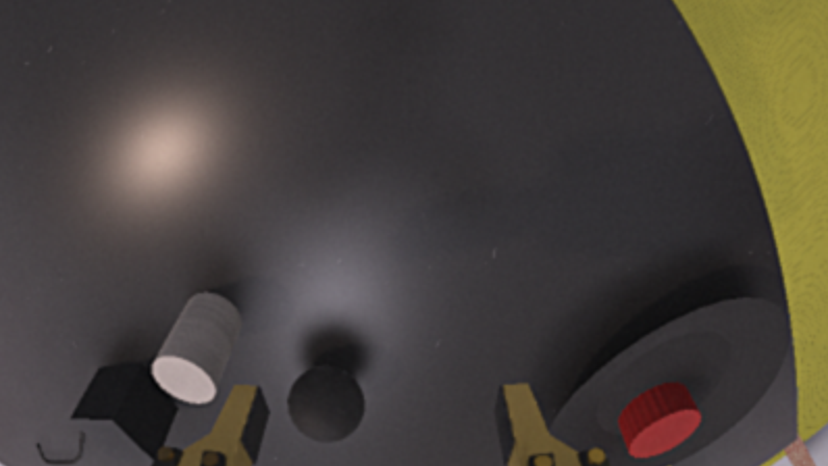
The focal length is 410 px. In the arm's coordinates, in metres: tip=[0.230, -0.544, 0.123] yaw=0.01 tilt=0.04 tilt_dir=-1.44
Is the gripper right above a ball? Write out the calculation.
Ball: pixel (325, 404)
Spot straight below the gripper: (385, 276)
Offset right in the image: about -0.029 m
Offset up in the image: about -0.049 m
Image right, in the arm's axes = (cos(yaw), sin(yaw)) = (cos(0.01), sin(0.01)) = (1.000, 0.010)
Image up, in the arm's axes = (-sin(yaw), cos(yaw)) = (-0.010, 1.000)
Move = offset right * image right + offset up * image up = -0.029 * (1.000, 0.010) + (-0.049) * (-0.010, 1.000) = (-0.029, -0.049) m
Target = tip + move = (0.230, -0.544) + (-0.029, -0.049) = (0.201, -0.593) m
Length of the move = sqrt((-0.029)^2 + (-0.049)^2) = 0.057 m
Lined up (within 0.02 m)? 0.057 >= 0.02, so no
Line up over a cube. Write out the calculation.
Cube: pixel (125, 412)
Spot straight below the gripper: (385, 276)
Offset right in the image: about -0.155 m
Offset up in the image: about -0.065 m
Image right, in the arm's axes = (cos(yaw), sin(yaw)) = (cos(0.01), sin(0.01)) = (1.000, 0.010)
Image up, in the arm's axes = (-sin(yaw), cos(yaw)) = (-0.010, 1.000)
Move = offset right * image right + offset up * image up = -0.155 * (1.000, 0.010) + (-0.065) * (-0.010, 1.000) = (-0.154, -0.067) m
Target = tip + move = (0.230, -0.544) + (-0.154, -0.067) = (0.076, -0.611) m
Length of the move = sqrt((-0.154)^2 + (-0.067)^2) = 0.168 m
Already lined up (within 0.02 m)? 0.168 >= 0.02, so no
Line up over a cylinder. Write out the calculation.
Cylinder: pixel (198, 348)
Spot straight below the gripper: (385, 276)
Offset right in the image: about -0.079 m
Offset up in the image: about -0.010 m
Image right, in the arm's axes = (cos(yaw), sin(yaw)) = (cos(0.01), sin(0.01)) = (1.000, 0.010)
Image up, in the arm's axes = (-sin(yaw), cos(yaw)) = (-0.010, 1.000)
Move = offset right * image right + offset up * image up = -0.079 * (1.000, 0.010) + (-0.010) * (-0.010, 1.000) = (-0.079, -0.011) m
Target = tip + move = (0.230, -0.544) + (-0.079, -0.011) = (0.151, -0.555) m
Length of the move = sqrt((-0.079)^2 + (-0.011)^2) = 0.080 m
Already lined up (within 0.02 m)? 0.080 >= 0.02, so no
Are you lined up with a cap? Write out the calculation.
Cap: pixel (658, 419)
Spot straight below the gripper: (385, 276)
Offset right in the image: about 0.162 m
Offset up in the image: about -0.092 m
Image right, in the arm's axes = (cos(yaw), sin(yaw)) = (cos(0.01), sin(0.01)) = (1.000, 0.010)
Image up, in the arm's axes = (-sin(yaw), cos(yaw)) = (-0.010, 1.000)
Move = offset right * image right + offset up * image up = 0.162 * (1.000, 0.010) + (-0.092) * (-0.010, 1.000) = (0.163, -0.090) m
Target = tip + move = (0.230, -0.544) + (0.163, -0.090) = (0.393, -0.634) m
Length of the move = sqrt(0.163^2 + (-0.090)^2) = 0.186 m
Lined up (within 0.02 m)? 0.186 >= 0.02, so no
